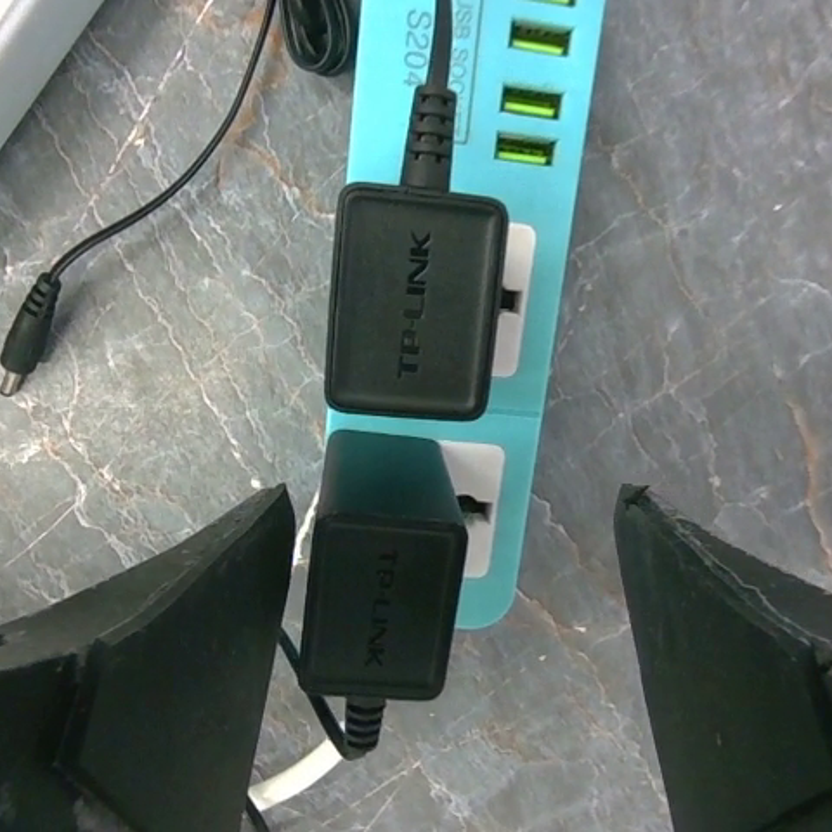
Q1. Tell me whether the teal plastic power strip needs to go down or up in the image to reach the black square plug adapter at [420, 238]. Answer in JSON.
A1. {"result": "down"}

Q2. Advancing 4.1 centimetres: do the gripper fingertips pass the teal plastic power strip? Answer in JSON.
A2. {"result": false}

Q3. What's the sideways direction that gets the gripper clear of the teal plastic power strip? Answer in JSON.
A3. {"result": "left"}

